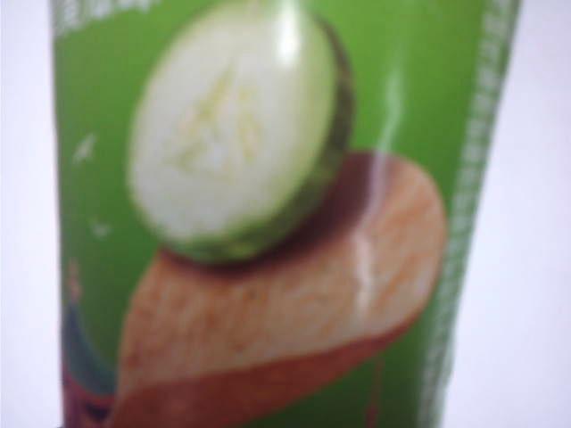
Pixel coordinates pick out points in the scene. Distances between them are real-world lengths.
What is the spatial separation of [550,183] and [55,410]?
1.149ft

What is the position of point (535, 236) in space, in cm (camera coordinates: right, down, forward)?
(14.9, 1.3, 25.1)

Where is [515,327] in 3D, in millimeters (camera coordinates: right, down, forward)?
(137, 70, 252)

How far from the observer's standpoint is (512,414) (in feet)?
0.824

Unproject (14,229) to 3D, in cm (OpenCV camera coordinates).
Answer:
(-18.6, 1.0, 27.2)

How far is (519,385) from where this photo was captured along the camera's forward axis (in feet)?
0.824

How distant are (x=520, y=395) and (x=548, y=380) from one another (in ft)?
0.063

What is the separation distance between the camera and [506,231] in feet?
0.828

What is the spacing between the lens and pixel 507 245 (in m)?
0.252

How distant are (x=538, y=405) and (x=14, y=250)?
1.151 ft

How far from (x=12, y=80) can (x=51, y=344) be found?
0.178 meters

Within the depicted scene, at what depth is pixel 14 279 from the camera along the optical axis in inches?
10.68

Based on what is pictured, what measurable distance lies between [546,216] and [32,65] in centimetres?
34.5

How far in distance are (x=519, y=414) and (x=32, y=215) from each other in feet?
1.107

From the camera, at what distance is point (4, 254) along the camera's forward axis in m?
0.272

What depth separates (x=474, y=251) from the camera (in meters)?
0.254

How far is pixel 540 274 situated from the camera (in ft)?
0.822

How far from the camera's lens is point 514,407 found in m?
0.251
